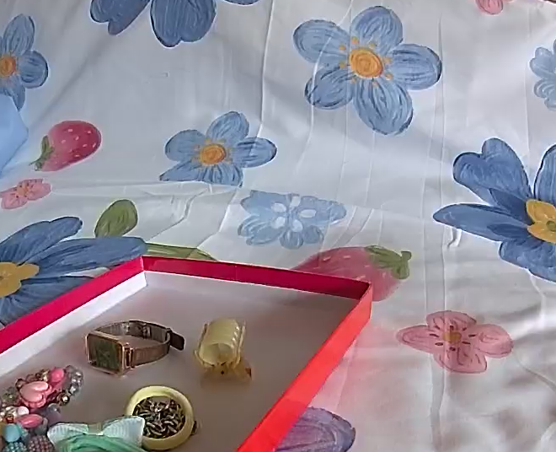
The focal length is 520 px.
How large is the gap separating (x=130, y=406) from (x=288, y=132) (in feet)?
1.544

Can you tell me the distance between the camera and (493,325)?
35.7cm

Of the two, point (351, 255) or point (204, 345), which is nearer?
point (204, 345)

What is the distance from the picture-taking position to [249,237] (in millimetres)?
539

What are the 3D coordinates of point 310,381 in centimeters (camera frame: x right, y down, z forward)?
(1.8, 7.9, 25.9)

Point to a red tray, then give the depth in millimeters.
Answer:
(248,439), 195 millimeters

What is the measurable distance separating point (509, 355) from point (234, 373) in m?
0.187

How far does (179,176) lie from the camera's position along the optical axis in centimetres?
64.4

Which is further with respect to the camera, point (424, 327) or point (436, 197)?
point (436, 197)

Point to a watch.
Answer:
(130, 345)

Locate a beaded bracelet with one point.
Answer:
(18, 422)

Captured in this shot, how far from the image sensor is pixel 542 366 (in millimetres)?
308

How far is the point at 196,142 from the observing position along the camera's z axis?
675 millimetres

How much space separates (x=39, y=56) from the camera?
738 millimetres

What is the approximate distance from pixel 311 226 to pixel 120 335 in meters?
0.249

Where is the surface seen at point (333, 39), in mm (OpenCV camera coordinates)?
(77, -239, 629)

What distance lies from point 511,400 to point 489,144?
40.7 cm

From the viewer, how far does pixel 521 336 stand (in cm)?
34.1

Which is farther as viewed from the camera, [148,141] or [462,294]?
[148,141]

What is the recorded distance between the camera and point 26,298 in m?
0.400
